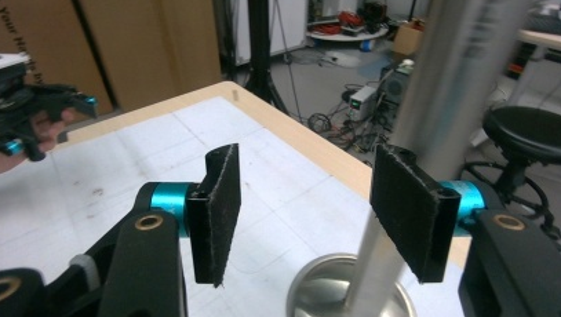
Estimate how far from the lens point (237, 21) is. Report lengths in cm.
190
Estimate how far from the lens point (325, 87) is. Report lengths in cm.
226
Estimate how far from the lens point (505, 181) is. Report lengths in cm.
112
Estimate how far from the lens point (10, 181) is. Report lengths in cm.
52
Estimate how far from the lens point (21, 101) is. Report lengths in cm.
40
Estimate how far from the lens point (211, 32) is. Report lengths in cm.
201
